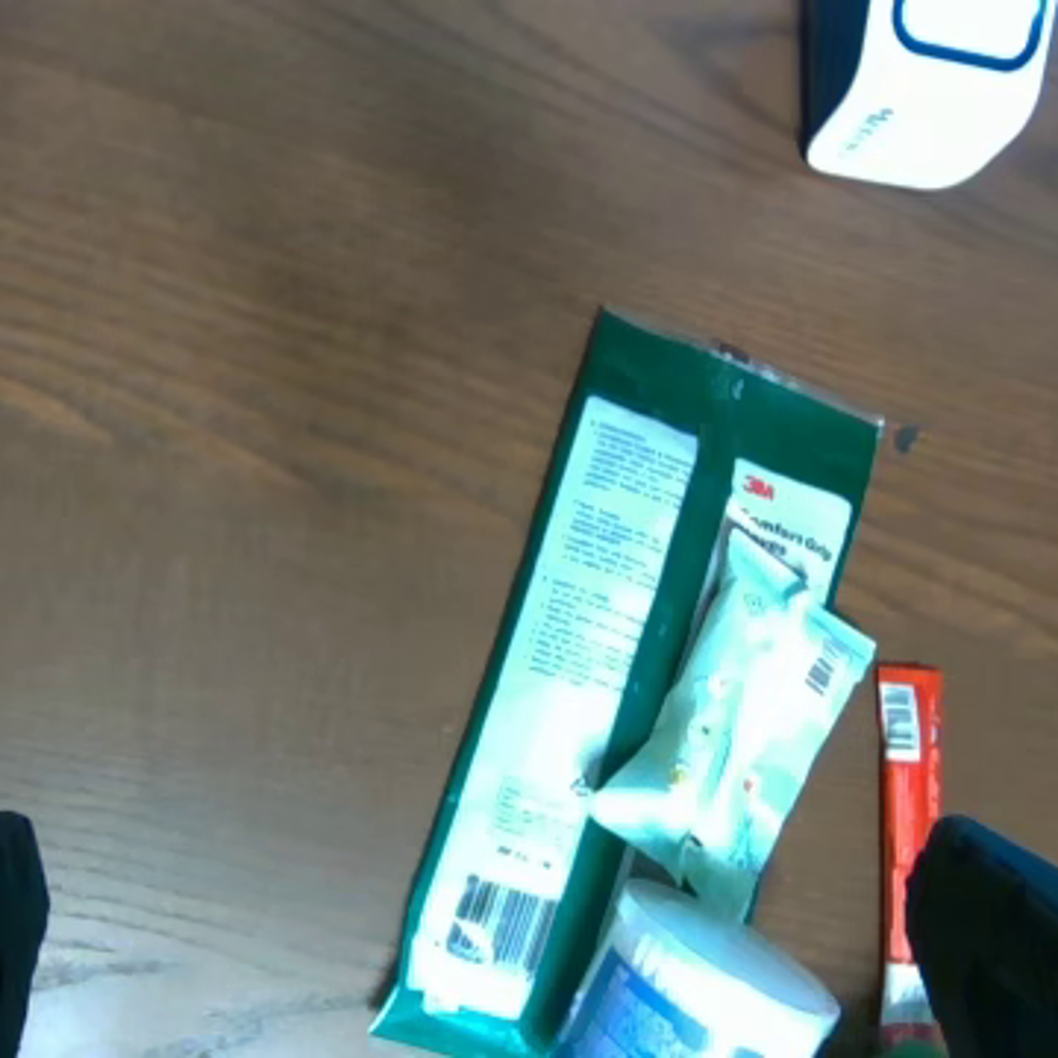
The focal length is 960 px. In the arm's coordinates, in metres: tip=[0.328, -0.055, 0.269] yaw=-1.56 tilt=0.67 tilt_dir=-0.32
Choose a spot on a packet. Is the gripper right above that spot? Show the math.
Packet: pixel (700, 794)
Spot straight below the gripper: (281, 739)
Offset right in the picture: about 0.151 m
Offset up in the picture: about -0.019 m
Picture right, in the arm's axes = (cos(yaw), sin(yaw)) = (cos(-1.56), sin(-1.56)) = (0.011, -1.000)
Picture up, in the arm's axes = (-sin(yaw), cos(yaw)) = (1.000, 0.011)
Move = offset right * picture right + offset up * picture up = 0.151 * (0.011, -1.000) + (-0.019) * (1.000, 0.011) = (-0.017, -0.151) m
New position = tip + move = (0.328, -0.055) + (-0.017, -0.151) = (0.311, -0.206) m
Length of the move = sqrt((-0.017)^2 + (-0.151)^2) = 0.152 m
Lined up (within 0.02 m)? 0.152 >= 0.02, so no
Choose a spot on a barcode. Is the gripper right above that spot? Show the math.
Barcode: pixel (504, 915)
Spot straight below the gripper: (281, 739)
Offset right in the picture: about 0.084 m
Offset up in the picture: about -0.065 m
Picture right, in the arm's axes = (cos(yaw), sin(yaw)) = (cos(-1.56), sin(-1.56)) = (0.011, -1.000)
Picture up, in the arm's axes = (-sin(yaw), cos(yaw)) = (1.000, 0.011)
Move = offset right * picture right + offset up * picture up = 0.084 * (0.011, -1.000) + (-0.065) * (1.000, 0.011) = (-0.064, -0.085) m
New position = tip + move = (0.328, -0.055) + (-0.064, -0.085) = (0.264, -0.140) m
Length of the move = sqrt((-0.064)^2 + (-0.085)^2) = 0.106 m
Lined up (within 0.02 m)? 0.106 >= 0.02, so no
